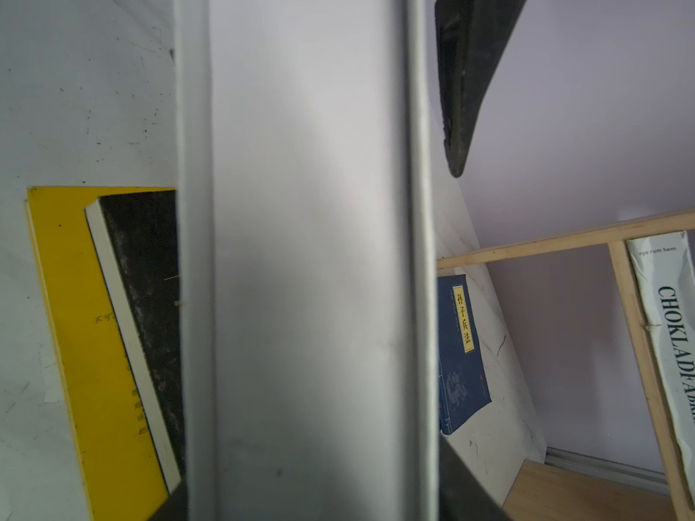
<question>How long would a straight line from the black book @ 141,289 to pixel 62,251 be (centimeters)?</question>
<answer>4.7</answer>
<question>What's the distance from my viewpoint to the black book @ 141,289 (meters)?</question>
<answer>0.158</answer>
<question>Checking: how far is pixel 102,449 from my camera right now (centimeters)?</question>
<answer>15.1</answer>
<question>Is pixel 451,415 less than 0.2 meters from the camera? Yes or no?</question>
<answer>No</answer>
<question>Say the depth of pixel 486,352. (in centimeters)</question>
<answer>55.9</answer>
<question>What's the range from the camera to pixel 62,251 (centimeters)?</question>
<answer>14.9</answer>
